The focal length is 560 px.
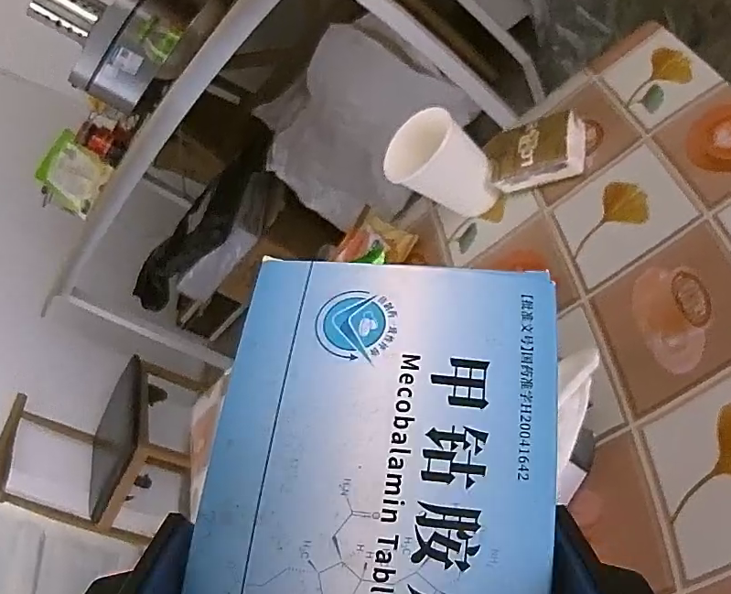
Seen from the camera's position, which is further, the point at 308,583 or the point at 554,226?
the point at 554,226

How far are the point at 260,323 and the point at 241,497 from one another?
0.041m

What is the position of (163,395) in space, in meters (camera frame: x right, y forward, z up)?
(-0.569, 1.501, -0.265)

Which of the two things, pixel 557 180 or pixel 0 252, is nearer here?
pixel 557 180

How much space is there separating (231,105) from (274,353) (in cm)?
214.6

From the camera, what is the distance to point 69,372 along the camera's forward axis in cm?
174.1

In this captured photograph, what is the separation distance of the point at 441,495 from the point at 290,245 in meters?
1.385

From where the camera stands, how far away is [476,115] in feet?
4.746

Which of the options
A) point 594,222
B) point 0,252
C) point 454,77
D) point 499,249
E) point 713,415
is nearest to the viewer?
point 713,415

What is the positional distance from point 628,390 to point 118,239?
1906 mm

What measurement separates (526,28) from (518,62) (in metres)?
0.152

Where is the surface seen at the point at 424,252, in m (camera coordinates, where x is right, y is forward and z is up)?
(0.054, 0.516, 0.042)

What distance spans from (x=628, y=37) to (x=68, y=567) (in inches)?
81.34

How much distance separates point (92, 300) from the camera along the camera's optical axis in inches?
54.67

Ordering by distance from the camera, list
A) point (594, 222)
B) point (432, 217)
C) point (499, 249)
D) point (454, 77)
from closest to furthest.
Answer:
point (594, 222) < point (499, 249) < point (432, 217) < point (454, 77)

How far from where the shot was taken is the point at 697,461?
9.28 inches

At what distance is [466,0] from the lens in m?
1.239

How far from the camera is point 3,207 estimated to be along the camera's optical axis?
183.5cm

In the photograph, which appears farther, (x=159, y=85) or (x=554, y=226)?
(x=159, y=85)

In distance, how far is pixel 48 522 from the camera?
1641mm

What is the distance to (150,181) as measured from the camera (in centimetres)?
164.2

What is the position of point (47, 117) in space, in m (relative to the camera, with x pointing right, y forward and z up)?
(-1.403, 2.153, 0.848)

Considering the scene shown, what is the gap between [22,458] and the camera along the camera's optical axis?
1384 millimetres
